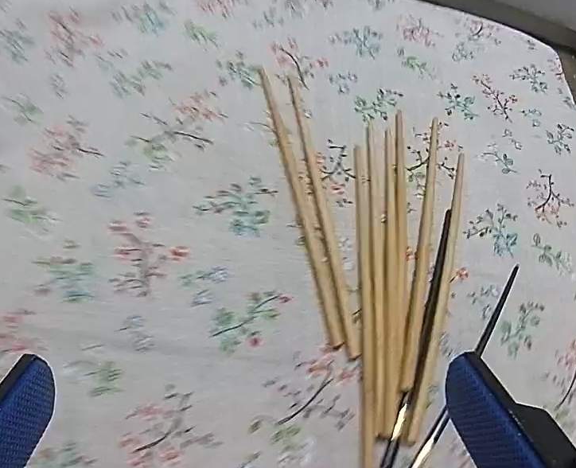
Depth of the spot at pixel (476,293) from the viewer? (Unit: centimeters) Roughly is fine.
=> I'd say 34 cm.
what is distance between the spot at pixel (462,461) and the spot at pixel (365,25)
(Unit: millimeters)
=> They're about 393 mm apart.
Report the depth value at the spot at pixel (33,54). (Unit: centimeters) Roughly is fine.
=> Roughly 35 cm.
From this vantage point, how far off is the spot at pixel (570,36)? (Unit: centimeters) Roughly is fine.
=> About 104 cm from the camera.
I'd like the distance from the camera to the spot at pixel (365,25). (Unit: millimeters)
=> The depth is 453 mm.
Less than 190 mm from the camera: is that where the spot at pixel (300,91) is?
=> No
